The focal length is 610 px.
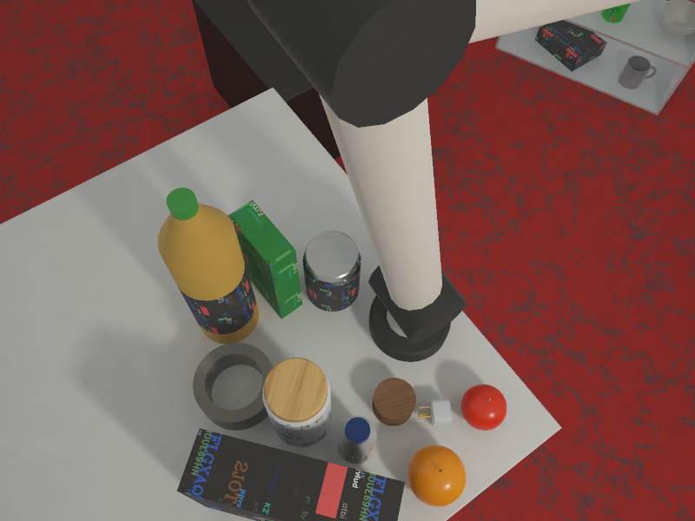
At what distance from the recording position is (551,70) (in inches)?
94.94

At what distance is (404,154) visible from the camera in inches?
16.40

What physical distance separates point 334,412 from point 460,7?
638mm

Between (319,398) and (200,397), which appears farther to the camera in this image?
(200,397)

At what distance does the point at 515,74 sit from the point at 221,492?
2.163 metres

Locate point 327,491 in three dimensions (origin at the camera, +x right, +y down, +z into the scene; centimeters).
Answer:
(-2.1, 24.2, 64.2)

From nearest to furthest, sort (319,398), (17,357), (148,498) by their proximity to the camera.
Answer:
1. (319,398)
2. (148,498)
3. (17,357)

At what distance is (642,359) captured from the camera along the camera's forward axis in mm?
1872

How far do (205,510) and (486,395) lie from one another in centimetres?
38.8

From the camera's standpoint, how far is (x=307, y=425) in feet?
2.321

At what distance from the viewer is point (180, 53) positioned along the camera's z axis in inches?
95.72

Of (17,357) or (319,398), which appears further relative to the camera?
(17,357)

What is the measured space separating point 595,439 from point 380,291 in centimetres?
126.9

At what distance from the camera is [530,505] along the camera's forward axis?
167.6cm

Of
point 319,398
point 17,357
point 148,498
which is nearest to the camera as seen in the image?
point 319,398

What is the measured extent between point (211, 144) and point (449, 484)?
2.177 feet

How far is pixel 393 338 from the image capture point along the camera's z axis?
85.4 centimetres

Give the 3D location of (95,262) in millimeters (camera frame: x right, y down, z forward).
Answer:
(-385, 3, 941)

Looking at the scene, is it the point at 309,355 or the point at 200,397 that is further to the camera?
the point at 309,355

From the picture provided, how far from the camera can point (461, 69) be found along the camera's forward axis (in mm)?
2411

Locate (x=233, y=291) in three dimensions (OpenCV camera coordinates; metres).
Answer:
(-0.140, 0.038, 0.755)

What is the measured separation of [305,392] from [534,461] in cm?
124.9

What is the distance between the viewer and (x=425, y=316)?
0.747 m
